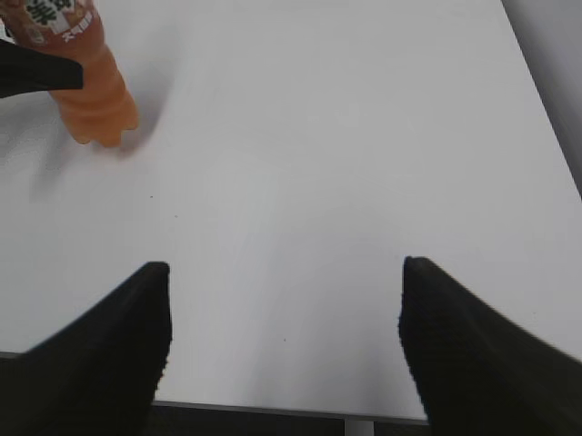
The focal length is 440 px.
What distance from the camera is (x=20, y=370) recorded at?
0.07 m

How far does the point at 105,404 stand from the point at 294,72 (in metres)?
0.44

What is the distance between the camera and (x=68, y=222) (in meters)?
0.36

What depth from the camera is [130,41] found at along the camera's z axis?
50.0cm

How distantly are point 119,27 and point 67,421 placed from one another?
0.53 meters

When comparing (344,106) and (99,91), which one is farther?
(344,106)

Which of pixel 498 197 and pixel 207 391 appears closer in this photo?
pixel 207 391

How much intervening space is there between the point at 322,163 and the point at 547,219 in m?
0.20

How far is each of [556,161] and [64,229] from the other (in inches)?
16.98

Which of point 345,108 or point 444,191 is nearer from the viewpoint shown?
point 444,191

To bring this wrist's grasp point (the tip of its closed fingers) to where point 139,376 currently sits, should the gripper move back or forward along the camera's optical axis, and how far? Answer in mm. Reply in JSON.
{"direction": "back", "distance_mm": 24}

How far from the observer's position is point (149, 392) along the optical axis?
10.3 centimetres

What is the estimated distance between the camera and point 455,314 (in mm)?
89

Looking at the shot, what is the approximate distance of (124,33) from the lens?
0.51 metres

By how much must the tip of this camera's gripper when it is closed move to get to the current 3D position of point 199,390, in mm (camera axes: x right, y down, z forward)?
(-59, 97, 169)

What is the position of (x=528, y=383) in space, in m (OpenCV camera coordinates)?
(0.035, 0.027, 0.066)

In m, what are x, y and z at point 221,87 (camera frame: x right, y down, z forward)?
(-0.074, -0.118, 0.461)

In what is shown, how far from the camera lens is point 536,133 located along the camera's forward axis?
17.10 inches

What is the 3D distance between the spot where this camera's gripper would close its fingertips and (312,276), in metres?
0.22

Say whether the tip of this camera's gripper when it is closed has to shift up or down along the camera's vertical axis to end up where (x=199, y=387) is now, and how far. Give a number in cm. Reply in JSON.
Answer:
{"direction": "down", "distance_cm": 9.5}

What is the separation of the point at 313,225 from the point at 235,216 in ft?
0.21

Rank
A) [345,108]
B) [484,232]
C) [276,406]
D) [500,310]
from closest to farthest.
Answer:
[276,406] → [500,310] → [484,232] → [345,108]

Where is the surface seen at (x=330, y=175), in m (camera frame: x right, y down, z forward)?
(0.033, -0.023, 0.398)

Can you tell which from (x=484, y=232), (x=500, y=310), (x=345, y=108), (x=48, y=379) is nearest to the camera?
(x=48, y=379)

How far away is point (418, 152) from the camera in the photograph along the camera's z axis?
0.42 m

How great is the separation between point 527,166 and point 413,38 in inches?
8.08

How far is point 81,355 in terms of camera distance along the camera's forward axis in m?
0.08
